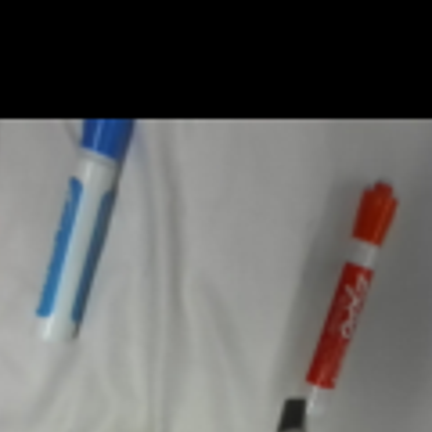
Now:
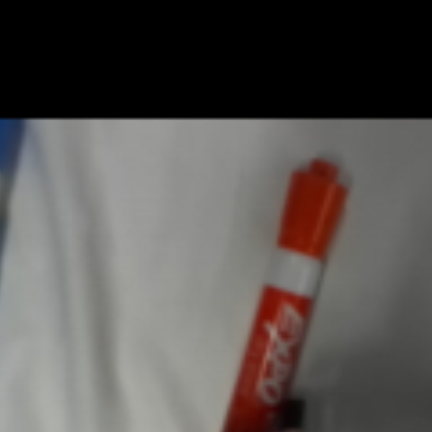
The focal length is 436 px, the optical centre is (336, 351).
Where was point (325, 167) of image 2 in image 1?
moved
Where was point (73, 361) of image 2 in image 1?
[154, 289]
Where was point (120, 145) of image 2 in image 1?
[194, 147]
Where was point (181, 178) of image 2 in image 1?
[233, 171]
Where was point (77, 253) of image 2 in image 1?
[161, 217]
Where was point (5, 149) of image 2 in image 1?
[121, 146]
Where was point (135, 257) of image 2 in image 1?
[199, 222]
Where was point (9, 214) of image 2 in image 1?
[117, 189]
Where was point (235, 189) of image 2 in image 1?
[268, 181]
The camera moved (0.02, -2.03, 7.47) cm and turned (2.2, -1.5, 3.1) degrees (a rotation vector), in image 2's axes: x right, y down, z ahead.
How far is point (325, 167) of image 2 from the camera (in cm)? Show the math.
Same point in image 1: it moved, so can't triangulate
Depth ~ 13.3 cm
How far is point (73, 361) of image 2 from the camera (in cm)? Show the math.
Same point in image 1: (154, 289)
Lens distortion: small
Without the rotation = (154, 289) rotated by (-2.2, 1.5, -3.1) degrees = (165, 316)
Parallax in x = 165 - 73 = 92 px
Pixels from centre = 165 - 336 = -171 px
Depth = (focal length * move right - pixels from centre * move ahead) / parallax = (436 * 0.02 - (-171) * 7.47) / 92 = (8.72 - (-1277.37)) / 92 = 1286.09 / 92 = 14.0 cm
